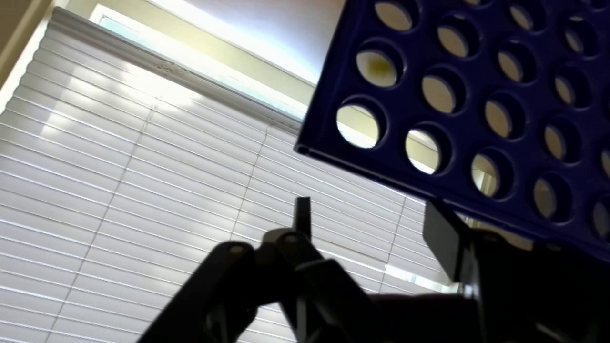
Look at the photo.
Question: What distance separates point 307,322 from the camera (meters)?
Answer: about 0.10 m

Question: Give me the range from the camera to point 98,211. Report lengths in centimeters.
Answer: about 53 cm

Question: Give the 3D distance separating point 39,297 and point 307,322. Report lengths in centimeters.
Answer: about 57 cm

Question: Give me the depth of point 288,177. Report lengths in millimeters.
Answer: about 654 mm

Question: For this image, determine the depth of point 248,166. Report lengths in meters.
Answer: about 0.63 m

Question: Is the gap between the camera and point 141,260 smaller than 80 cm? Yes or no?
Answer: yes

